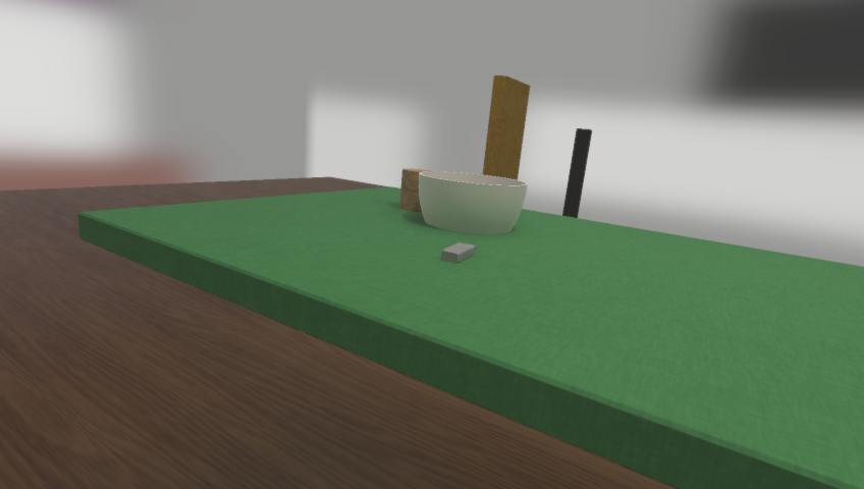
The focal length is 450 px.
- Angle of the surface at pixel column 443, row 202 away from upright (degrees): 10
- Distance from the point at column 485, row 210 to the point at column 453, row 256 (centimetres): 13.4
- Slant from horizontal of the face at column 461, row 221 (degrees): 71
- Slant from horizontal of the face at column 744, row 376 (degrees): 0
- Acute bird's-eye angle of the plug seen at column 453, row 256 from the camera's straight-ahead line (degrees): 25
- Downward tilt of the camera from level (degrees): 14
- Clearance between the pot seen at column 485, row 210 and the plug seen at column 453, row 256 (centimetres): 7.8
